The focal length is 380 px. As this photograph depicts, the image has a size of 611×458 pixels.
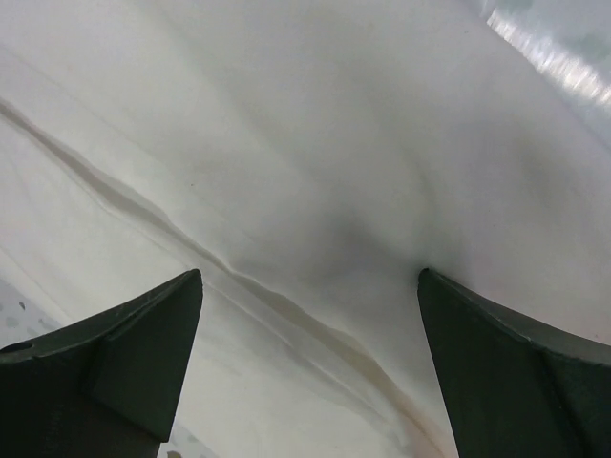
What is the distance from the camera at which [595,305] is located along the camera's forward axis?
137 mm

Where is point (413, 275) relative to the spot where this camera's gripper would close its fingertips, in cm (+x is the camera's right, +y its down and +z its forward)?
(4.2, -0.2, 0.1)

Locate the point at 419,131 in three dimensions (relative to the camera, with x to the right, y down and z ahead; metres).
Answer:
(0.036, -0.035, 0.126)

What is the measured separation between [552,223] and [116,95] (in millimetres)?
171

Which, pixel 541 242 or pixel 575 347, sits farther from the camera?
pixel 541 242

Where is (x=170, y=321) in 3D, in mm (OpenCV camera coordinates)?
(-44, 27, 116)

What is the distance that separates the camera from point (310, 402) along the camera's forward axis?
0.202 meters

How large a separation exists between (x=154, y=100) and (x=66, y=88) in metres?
0.042

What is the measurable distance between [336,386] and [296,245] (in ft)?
0.269

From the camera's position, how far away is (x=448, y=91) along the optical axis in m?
0.118

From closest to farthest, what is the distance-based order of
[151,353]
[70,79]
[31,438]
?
1. [31,438]
2. [151,353]
3. [70,79]

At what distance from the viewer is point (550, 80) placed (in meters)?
0.110

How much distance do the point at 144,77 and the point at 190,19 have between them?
3.0 centimetres

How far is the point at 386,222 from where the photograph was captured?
0.472 ft

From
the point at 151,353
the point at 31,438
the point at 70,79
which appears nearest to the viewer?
the point at 31,438

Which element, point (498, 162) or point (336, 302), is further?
point (336, 302)

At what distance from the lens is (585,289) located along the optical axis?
0.135m

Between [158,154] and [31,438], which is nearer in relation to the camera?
[31,438]

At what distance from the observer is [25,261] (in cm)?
21.3

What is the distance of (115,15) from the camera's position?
5.32 inches

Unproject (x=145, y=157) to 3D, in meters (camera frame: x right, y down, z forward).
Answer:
(-0.071, -0.033, 0.159)

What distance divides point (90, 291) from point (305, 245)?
0.442 ft

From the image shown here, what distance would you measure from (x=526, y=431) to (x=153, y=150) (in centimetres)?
15.6

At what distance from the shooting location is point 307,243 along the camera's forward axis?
0.515ft

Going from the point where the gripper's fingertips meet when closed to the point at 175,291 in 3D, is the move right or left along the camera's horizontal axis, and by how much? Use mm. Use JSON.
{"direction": "left", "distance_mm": 43}

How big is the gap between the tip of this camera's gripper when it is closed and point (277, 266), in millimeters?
23

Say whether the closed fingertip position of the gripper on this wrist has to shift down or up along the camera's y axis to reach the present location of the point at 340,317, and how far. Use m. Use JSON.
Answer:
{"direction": "down", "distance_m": 0.019}
